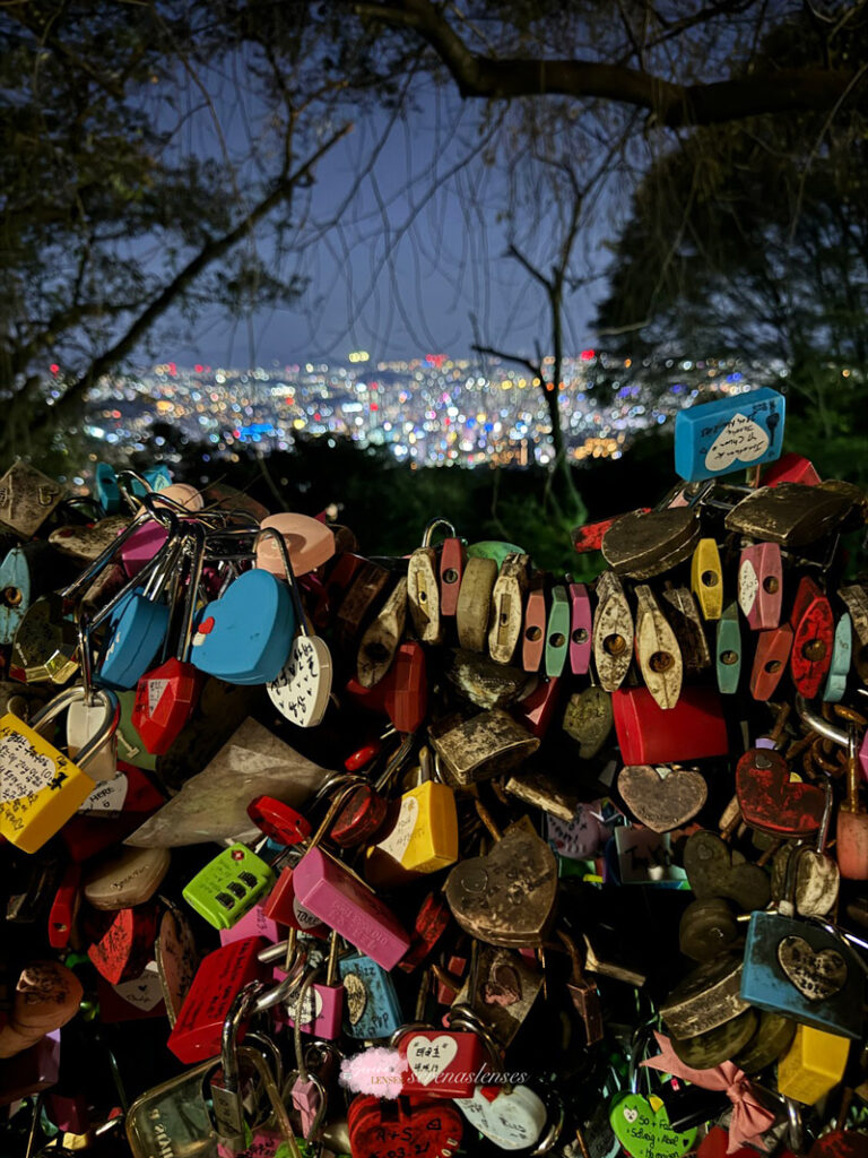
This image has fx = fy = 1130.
Give me a length estimate for the pink padlock seen at (348,899). I need it in meters. Leave out the unit.

0.059

I'm curious how long the padlock seen at (301,660) is. I need it in meters. Leave out the unit.

0.072

